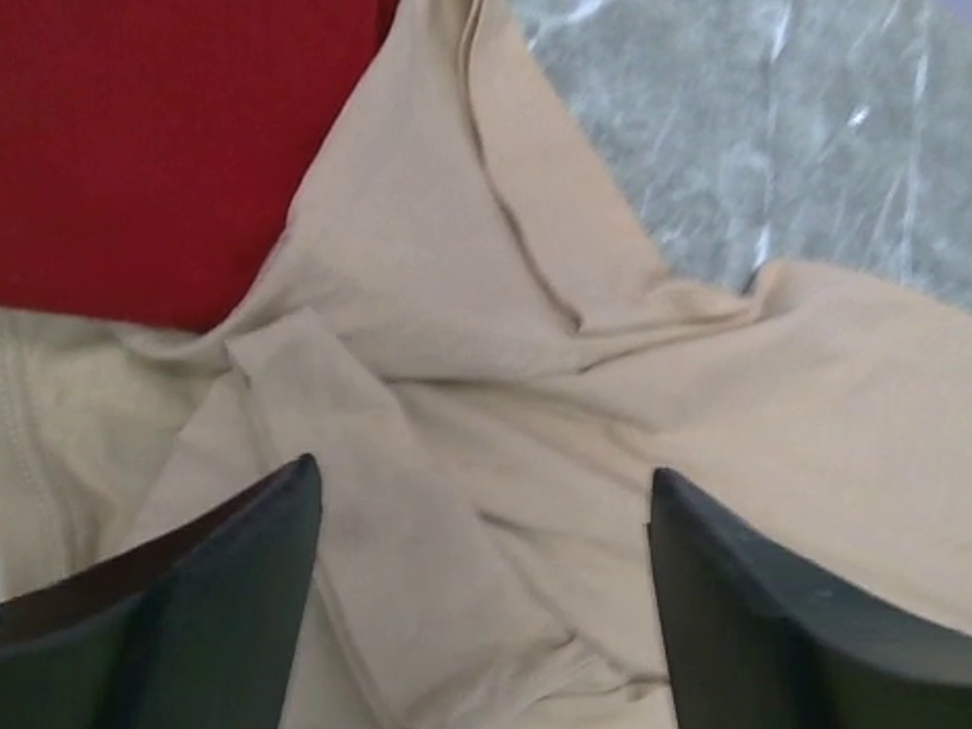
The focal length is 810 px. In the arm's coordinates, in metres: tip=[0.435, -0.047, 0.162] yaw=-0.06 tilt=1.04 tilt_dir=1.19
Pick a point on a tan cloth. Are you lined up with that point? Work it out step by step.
Tan cloth: at (465, 328)
Going straight down, the gripper lands at: (302, 465)
Error right in the image ≈ 0.043 m
Error up in the image ≈ 0.046 m
Image right, in the arm's axes = (cos(yaw), sin(yaw)) = (cos(-0.06), sin(-0.06)) = (0.998, -0.060)
Image up, in the arm's axes = (-sin(yaw), cos(yaw)) = (0.060, 0.998)
Move = error right × image right + error up × image up = 0.043 × (0.998, -0.060) + 0.046 × (0.060, 0.998) = (0.046, 0.043) m
New position = tip + move = (0.435, -0.047) + (0.046, 0.043) = (0.481, -0.004) m
Length of the move = √(0.046² + 0.043²) = 0.063 m
Lined up (within 0.02 m)? 0.063 ≥ 0.02, so no
